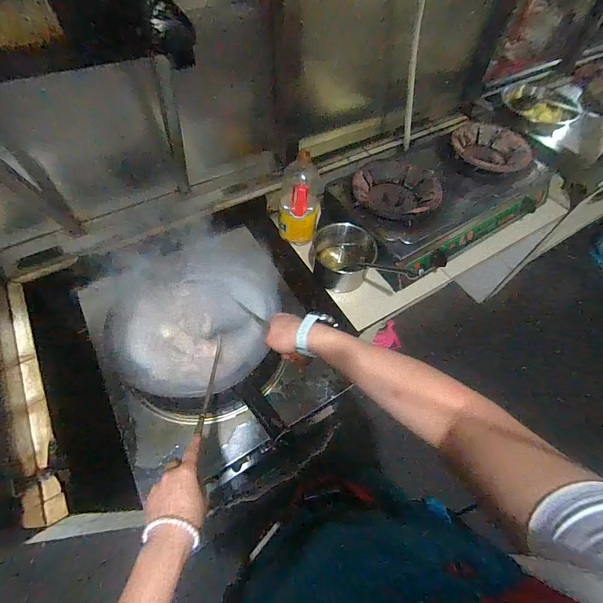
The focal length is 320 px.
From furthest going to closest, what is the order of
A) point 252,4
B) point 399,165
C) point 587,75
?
1. point 587,75
2. point 399,165
3. point 252,4

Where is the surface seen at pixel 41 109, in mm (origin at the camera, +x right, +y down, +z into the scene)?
(-580, -429, 713)

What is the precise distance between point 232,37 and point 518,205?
3.203ft

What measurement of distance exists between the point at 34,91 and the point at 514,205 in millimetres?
1306

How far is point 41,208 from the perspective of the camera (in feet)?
2.590

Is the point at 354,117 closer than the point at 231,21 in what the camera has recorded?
No

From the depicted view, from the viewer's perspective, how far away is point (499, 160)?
1.004m

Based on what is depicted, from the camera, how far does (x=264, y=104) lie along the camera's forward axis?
37.57 inches

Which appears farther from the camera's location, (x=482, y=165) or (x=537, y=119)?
(x=537, y=119)

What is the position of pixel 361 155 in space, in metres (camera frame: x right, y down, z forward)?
(0.211, -0.517, 1.126)

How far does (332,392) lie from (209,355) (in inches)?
11.51

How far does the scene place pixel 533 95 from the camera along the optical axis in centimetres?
118.7

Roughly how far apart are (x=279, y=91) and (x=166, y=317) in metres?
0.730

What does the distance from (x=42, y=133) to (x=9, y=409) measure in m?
0.607

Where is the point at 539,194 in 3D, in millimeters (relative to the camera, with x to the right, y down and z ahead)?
(791, -355, 1059)

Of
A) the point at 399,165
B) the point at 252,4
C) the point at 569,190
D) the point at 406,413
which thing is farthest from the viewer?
the point at 569,190

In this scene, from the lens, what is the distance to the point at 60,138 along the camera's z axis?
764mm

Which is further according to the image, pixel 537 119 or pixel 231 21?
pixel 537 119

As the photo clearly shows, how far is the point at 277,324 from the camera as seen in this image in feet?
1.520

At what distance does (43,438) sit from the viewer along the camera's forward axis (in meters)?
0.624

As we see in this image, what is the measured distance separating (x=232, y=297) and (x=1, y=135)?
0.587m

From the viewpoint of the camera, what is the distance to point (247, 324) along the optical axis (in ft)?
2.275

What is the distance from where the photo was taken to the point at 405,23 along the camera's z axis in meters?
0.872
